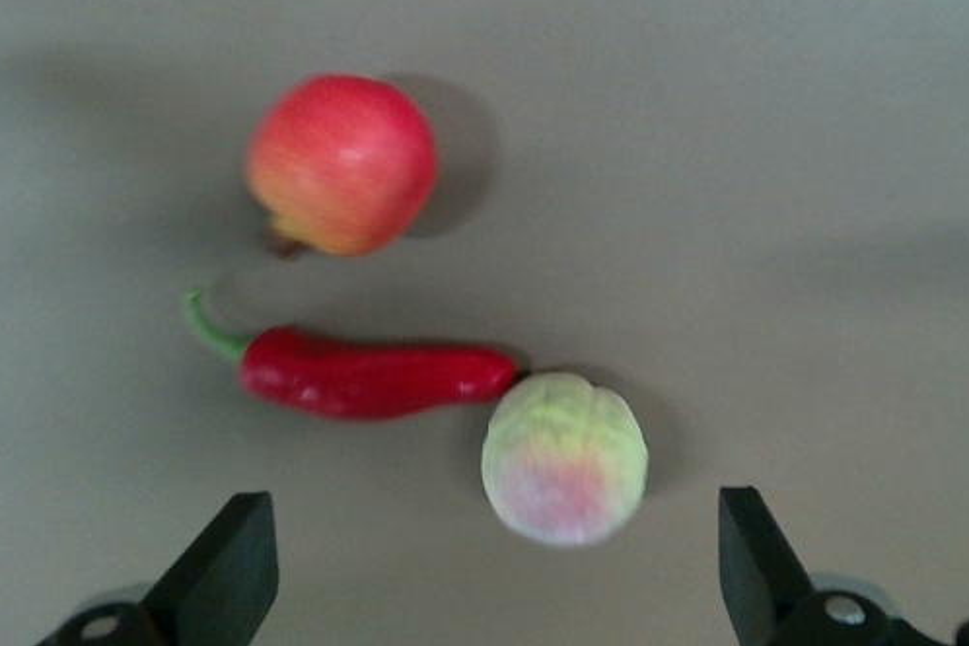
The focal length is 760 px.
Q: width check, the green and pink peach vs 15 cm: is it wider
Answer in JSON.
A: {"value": false}
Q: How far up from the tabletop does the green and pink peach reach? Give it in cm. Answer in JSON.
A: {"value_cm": 6.4}
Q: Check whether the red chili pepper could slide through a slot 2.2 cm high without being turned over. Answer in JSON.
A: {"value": false}
